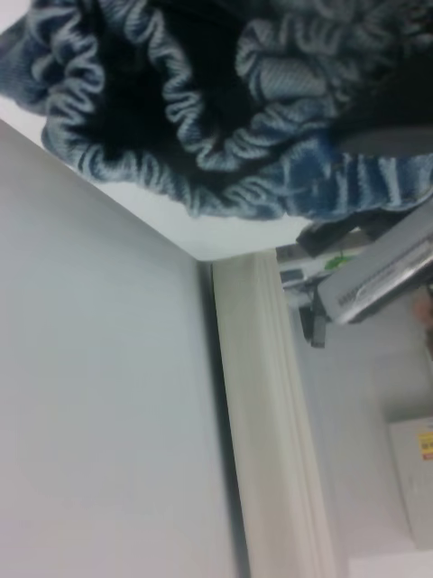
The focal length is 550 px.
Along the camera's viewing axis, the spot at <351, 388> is 3.08 meters out.
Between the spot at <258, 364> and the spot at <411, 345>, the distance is 2.25 meters.
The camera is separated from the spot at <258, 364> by 1.03 meters.
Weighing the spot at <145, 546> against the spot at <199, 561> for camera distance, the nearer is the spot at <145, 546>.
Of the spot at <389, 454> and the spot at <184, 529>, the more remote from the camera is the spot at <389, 454>.
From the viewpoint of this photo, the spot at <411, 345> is 3.05 meters away.
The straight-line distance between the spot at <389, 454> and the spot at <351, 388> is 0.40 meters.
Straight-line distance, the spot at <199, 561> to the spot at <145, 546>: 0.19 meters.
